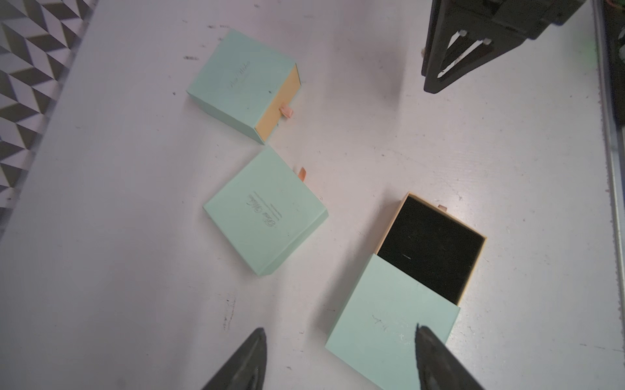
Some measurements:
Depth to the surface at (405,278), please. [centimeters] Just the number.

20

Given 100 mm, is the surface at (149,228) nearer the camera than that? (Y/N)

N

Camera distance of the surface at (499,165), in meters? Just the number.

0.25

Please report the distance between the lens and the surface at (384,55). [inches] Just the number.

11

